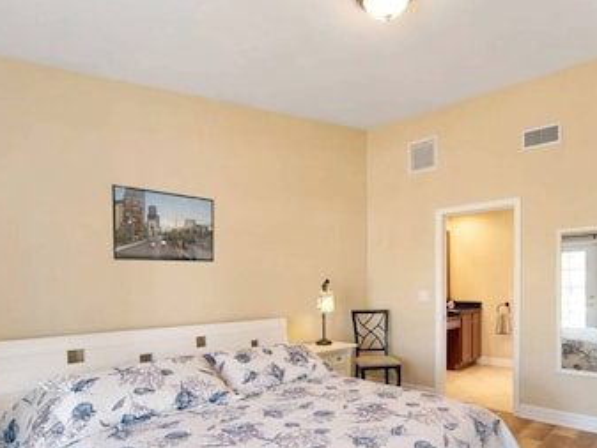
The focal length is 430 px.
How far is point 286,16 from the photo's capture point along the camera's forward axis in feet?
9.19

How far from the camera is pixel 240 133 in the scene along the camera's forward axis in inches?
159

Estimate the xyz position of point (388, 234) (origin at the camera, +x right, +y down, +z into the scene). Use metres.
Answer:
(1.05, 0.14, 4.75)

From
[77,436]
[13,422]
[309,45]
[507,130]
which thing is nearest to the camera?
[77,436]

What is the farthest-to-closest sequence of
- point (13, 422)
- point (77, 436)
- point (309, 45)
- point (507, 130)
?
point (507, 130) → point (309, 45) → point (13, 422) → point (77, 436)

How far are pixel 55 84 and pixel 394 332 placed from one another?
3.72 metres

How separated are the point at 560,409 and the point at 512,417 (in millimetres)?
432

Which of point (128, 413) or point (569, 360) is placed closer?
point (128, 413)

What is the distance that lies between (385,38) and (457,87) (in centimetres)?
113

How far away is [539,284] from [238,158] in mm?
2901

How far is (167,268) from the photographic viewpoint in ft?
11.5

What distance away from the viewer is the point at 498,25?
2819mm

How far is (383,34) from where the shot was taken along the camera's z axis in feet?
9.79

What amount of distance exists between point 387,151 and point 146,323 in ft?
10.1

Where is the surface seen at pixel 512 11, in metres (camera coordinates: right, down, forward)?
(1.33, -1.28, 2.65)

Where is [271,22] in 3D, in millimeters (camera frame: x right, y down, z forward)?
(-132, -1217, 2860)

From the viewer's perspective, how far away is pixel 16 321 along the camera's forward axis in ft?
9.56

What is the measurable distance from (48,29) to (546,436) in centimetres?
446

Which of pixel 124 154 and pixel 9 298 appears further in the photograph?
pixel 124 154

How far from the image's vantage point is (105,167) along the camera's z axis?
3.36 meters

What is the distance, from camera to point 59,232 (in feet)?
10.3

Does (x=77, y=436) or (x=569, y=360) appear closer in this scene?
(x=77, y=436)

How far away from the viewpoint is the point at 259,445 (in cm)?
182
